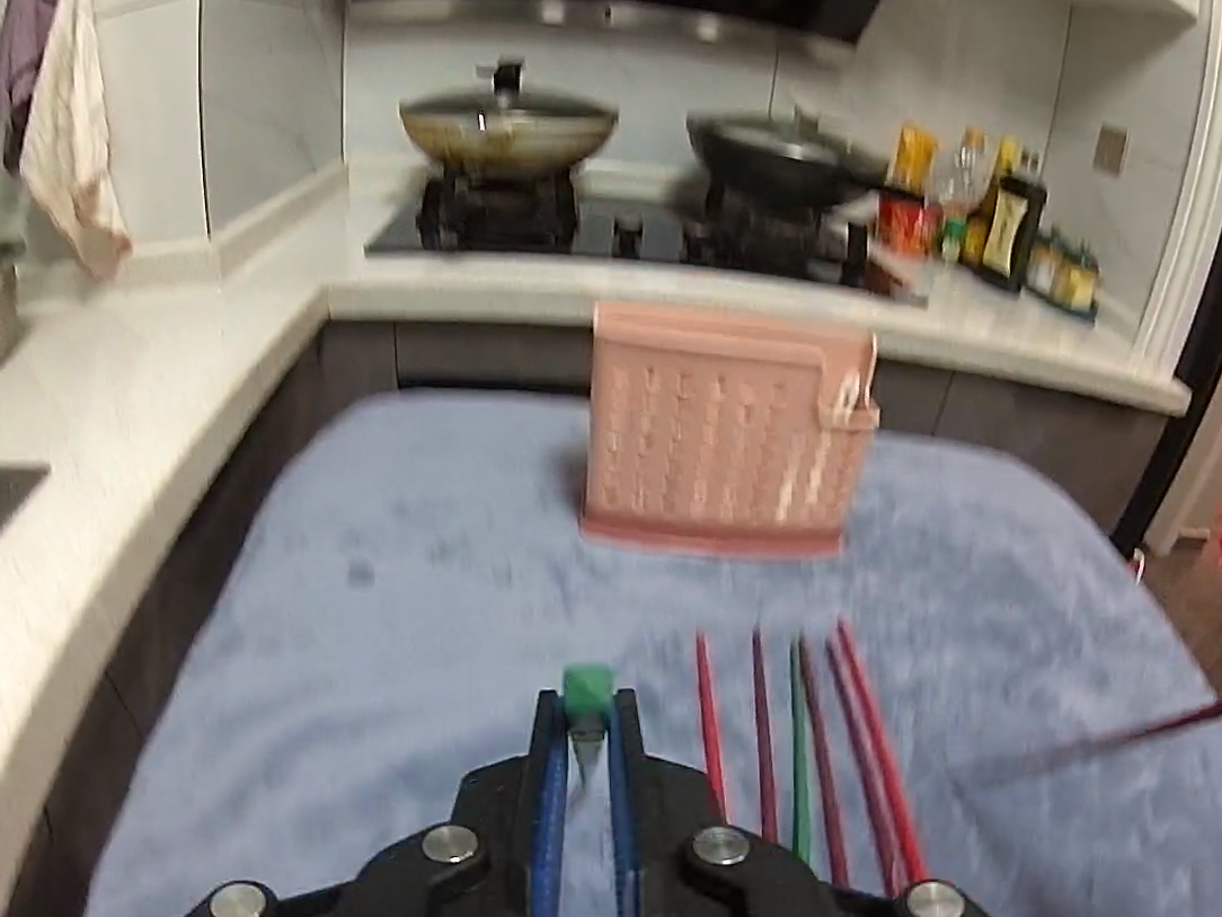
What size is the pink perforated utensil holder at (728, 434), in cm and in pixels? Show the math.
Actual size ≈ 16.7 cm
Opposite edges: (725, 554), (739, 310)
Apparent size = √((739 - 725)² + (554 - 310)²) = 244 px
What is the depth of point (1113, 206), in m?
0.957
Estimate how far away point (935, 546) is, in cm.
48.6
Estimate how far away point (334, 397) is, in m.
0.818
